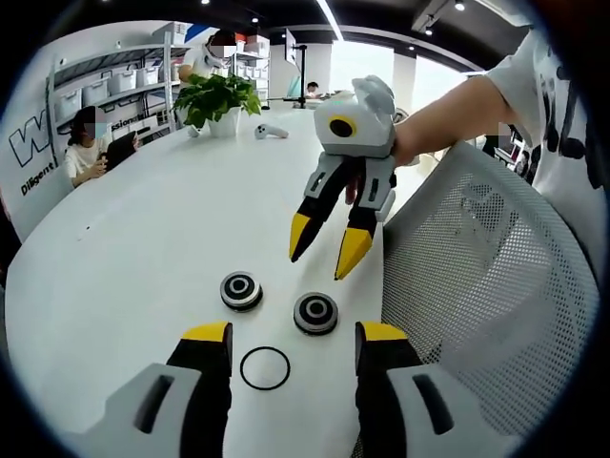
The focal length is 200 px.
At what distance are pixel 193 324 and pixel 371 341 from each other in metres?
0.173

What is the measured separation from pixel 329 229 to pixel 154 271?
10.08 inches

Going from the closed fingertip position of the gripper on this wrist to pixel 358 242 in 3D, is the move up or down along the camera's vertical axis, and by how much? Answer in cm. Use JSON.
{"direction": "up", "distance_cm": 4.9}

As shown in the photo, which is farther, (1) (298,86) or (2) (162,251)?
(1) (298,86)

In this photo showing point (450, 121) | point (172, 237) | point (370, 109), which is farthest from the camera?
point (172, 237)

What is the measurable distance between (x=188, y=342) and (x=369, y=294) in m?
0.190

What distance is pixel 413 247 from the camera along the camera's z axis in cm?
24.8

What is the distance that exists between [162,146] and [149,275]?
32.10 inches

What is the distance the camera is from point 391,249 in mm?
287

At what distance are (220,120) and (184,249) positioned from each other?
0.646 metres

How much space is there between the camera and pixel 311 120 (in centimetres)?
104.0

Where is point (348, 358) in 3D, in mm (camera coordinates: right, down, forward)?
(42, 116, 156)

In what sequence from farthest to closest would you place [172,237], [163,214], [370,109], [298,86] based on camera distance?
[298,86], [163,214], [172,237], [370,109]

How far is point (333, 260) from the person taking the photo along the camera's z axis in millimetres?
250

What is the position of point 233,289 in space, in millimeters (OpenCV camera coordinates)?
(-68, 57, 185)

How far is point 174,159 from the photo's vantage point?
0.540 m

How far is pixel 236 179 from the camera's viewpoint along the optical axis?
0.412m

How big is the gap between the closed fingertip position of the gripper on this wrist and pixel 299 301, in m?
0.070

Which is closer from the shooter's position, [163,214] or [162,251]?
[162,251]

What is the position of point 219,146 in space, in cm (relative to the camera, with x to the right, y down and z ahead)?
(-29.1, -30.0, 62.2)

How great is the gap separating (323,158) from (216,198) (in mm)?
225

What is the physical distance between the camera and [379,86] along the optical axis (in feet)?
0.467

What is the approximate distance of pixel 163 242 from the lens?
25.4 centimetres

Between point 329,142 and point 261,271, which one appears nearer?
point 329,142

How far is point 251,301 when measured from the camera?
18.3 centimetres

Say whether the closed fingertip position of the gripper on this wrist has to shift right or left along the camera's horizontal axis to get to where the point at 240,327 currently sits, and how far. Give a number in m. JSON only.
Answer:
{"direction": "left", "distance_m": 0.064}

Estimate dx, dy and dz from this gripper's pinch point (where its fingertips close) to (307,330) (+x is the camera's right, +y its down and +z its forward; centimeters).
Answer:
(0.1, 3.1, 5.2)
